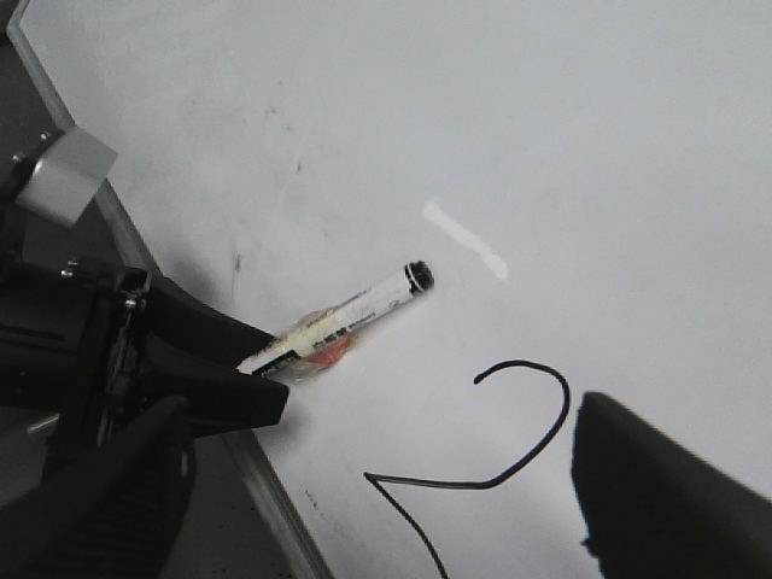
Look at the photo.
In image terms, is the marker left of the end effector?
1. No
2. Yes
2
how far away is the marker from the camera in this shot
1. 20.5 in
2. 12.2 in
2
